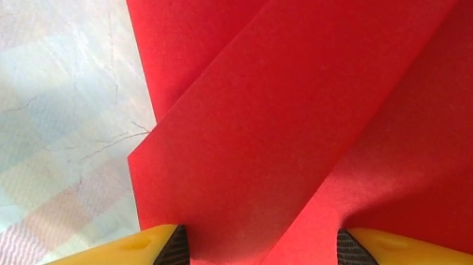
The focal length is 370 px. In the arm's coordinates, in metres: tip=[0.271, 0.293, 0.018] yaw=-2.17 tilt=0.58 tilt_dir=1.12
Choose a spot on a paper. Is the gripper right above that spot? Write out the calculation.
Paper: at (341, 65)
Going straight down, the gripper lands at: (266, 242)
Offset right in the image ≈ 0.013 m
Offset up in the image ≈ 0.050 m
Image right, in the arm's axes = (cos(yaw), sin(yaw)) = (cos(-2.17), sin(-2.17)) = (-0.564, -0.826)
Image up, in the arm's axes = (-sin(yaw), cos(yaw)) = (0.826, -0.564)
Move = offset right × image right + offset up × image up = 0.013 × (-0.564, -0.826) + 0.050 × (0.826, -0.564) = (0.034, -0.039) m
Target = tip + move = (0.271, 0.293) + (0.034, -0.039) = (0.305, 0.254) m
Distance to move = √(0.034² + (-0.039)²) = 0.052 m
Lined up (within 0.02 m)? 0.052 ≥ 0.02, so no
